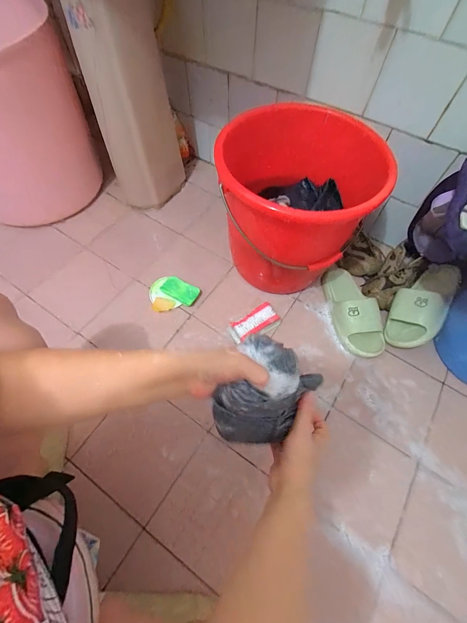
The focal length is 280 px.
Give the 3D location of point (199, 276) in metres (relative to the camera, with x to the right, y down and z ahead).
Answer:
(-0.095, -0.097, 0.781)

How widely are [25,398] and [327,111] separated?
727 mm

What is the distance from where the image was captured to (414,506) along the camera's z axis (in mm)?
557

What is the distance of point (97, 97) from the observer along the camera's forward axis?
26.26 inches

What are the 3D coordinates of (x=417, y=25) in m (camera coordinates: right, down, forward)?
(0.332, -0.514, 0.501)

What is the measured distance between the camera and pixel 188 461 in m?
0.577

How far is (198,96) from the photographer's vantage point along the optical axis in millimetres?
822

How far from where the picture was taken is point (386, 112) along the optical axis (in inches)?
24.74

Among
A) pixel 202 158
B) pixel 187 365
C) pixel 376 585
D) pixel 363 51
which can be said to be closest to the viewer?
pixel 187 365

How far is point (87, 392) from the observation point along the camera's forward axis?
295mm

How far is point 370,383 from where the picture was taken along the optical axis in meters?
0.656

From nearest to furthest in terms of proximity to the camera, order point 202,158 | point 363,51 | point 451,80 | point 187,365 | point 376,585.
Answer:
point 187,365 → point 376,585 → point 451,80 → point 363,51 → point 202,158

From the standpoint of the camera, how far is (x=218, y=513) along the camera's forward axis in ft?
1.717

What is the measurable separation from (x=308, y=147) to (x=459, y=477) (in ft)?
2.609

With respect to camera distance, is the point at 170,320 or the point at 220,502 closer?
the point at 220,502

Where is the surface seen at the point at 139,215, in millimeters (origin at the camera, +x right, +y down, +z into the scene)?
(-296, -303, 880)

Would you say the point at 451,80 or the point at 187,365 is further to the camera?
the point at 451,80

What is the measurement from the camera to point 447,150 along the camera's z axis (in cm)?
60.9

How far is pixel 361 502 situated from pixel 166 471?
0.390 metres

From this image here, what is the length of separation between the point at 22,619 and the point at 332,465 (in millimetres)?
543

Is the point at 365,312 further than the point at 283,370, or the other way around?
the point at 365,312

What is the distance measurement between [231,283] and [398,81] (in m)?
0.569

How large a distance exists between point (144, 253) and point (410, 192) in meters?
0.736
